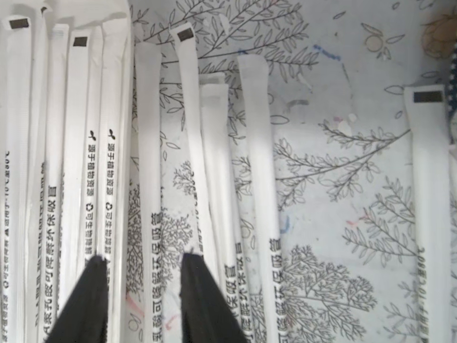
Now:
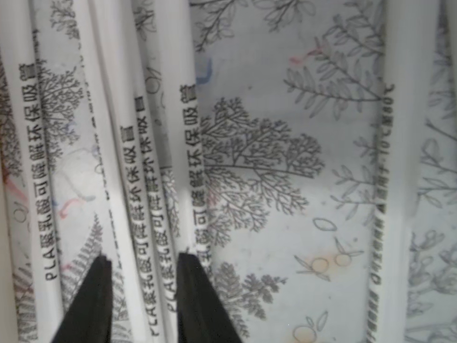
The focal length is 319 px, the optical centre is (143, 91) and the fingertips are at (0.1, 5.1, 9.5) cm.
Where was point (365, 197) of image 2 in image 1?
[411, 330]
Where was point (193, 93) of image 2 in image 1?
[279, 244]
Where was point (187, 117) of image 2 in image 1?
[275, 262]
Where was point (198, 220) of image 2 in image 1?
[282, 342]
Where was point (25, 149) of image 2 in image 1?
[148, 274]
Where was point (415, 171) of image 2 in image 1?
[448, 312]
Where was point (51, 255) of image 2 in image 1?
out of view
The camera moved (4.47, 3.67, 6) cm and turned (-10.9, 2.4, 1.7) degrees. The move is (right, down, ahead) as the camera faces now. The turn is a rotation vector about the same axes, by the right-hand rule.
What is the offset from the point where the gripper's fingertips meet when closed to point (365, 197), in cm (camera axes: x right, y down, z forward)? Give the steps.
In image 1: (411, 330)
Lens distortion: small, but non-square pixels can throw off triangulation
Estimated depth ~ 12.0 cm
Right of the camera ~ 8.4 cm
Down from the camera ~ 3.7 cm
Offset = (right, down, depth) - fingertips = (8.4, 3.7, 12.0) - (0.1, 5.1, 9.5) = (8.3, -1.4, 2.5) cm
Between the fingers? no
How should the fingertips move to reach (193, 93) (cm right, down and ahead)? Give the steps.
In image 1: (279, 244)
Lens distortion: small, but non-square pixels can throw off triangulation
Estimated depth ~ 11.1 cm
Right of the camera = (x - centre x) * depth / focal length = (193 - 143) * 11.1 / 319 = 1.7 cm
Down from the camera = (y - centre y) * depth / focal length = (93 - 91) * 11.1 / 319 = 0.1 cm
Offset = (right, down, depth) - fingertips = (1.7, 0.1, 11.1) - (0.1, 5.1, 9.5) = (1.6, -5.0, 1.6) cm
Between the fingers? no
